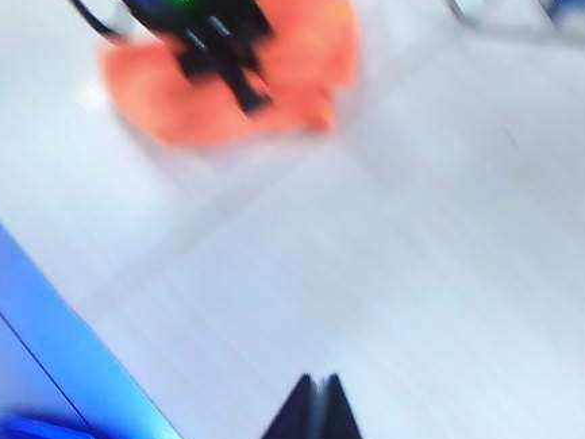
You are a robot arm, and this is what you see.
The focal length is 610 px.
Query: Relative to the gripper, how far over to the left or right is the rag? Use a full sentence.
Result: The side-to-side move that centers the gripper on the rag is 0.041 metres left.
Query: Forward gap along the tool axis between gripper tips and the rag? Use a full sentence.
Result: Projected onto the approach axis, the distance from the fingertips to the rag comes to 0.311 metres.
